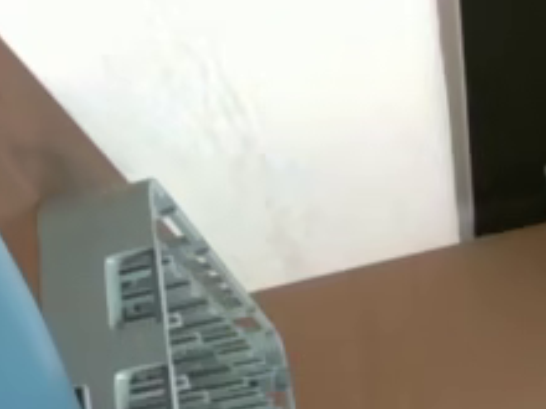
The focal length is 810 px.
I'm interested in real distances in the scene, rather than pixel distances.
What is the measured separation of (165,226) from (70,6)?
0.21 meters

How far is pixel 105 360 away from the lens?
59.9cm

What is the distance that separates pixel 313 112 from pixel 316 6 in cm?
16.5

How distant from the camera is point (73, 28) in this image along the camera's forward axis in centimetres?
69.9

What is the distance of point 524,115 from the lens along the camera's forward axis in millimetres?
1013

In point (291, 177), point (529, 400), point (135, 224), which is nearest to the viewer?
point (135, 224)

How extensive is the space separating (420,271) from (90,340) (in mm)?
736

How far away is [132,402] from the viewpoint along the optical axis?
57.8 cm

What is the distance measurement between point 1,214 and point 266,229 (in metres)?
0.55

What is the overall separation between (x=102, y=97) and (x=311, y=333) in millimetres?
587

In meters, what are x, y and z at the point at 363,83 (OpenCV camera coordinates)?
(0.087, -0.122, 0.873)

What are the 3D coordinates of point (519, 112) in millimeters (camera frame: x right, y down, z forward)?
(274, -102, 1005)

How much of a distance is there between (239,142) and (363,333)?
0.44m

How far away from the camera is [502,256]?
124.3cm

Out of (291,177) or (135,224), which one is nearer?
(135,224)

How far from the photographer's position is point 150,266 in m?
0.65

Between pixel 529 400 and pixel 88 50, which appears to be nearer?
pixel 88 50

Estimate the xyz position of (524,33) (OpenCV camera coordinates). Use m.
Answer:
(0.242, -0.167, 0.882)

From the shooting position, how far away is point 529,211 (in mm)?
1234

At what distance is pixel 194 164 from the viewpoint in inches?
36.68

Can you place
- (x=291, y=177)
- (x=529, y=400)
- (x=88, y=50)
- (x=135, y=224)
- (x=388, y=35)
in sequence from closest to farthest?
(x=135, y=224), (x=88, y=50), (x=388, y=35), (x=291, y=177), (x=529, y=400)

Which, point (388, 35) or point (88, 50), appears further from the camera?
point (388, 35)

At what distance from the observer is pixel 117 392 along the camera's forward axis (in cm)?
58.5
